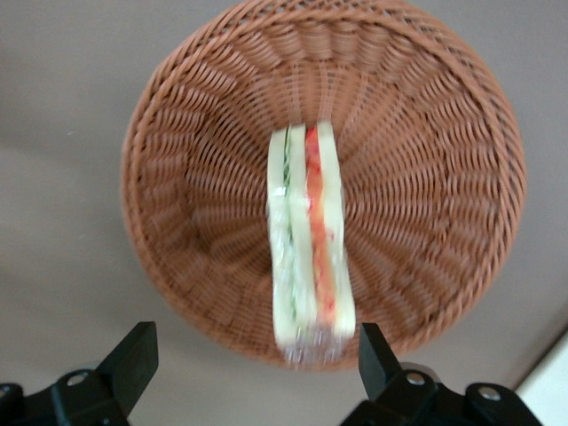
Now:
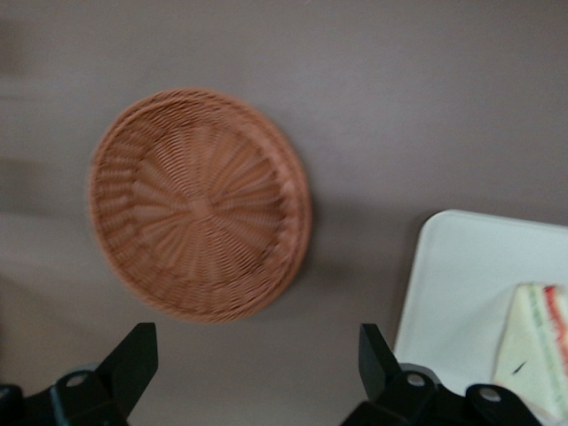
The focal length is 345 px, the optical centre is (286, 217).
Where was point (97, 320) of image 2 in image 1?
[87, 317]
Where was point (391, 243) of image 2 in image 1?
[553, 302]
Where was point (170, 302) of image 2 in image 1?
[231, 331]
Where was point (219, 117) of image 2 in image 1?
[399, 68]
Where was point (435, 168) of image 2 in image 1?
out of view
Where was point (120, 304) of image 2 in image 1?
[130, 303]
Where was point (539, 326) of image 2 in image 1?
out of view
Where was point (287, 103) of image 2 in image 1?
[503, 71]
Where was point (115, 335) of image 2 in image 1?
[114, 340]
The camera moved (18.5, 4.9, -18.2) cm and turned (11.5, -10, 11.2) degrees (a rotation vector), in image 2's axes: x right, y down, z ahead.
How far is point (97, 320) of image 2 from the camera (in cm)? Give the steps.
Match in image 1: (87, 317)
Lens distortion: small
Corrected for the turn = (87, 317) rotated by (-11.5, 10, -11.2) degrees = (176, 419)
Shift in y = 419 − 320 = 99 px
Pixels from centre = 419 − 217 = 202 px
Depth = (focal length × move down − pixels from centre × move ahead) ÷ shift = (345 × 4.9 − 202 × (-18.2)) ÷ 99 = (1690.5 − (-3676.4)) ÷ 99 = 5366.9 ÷ 99 = 54.2 cm
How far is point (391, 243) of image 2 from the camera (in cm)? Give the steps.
Match in image 1: (553, 302)
Lens distortion: small
Corrected for the turn = (553, 302) rotated by (-11.5, 10, -11.2) degrees = (712, 328)
Shift in x = 712 − 391 = 321 px
Pixels from centre = 712 − 286 = 426 px
Depth = (focal length × move right − pixels from centre × move ahead) ÷ shift = (345 × 18.5 − 426 × (-18.2)) ÷ 321 = (6382.5 − (-7753.2)) ÷ 321 = 14135.7 ÷ 321 = 44.0 cm
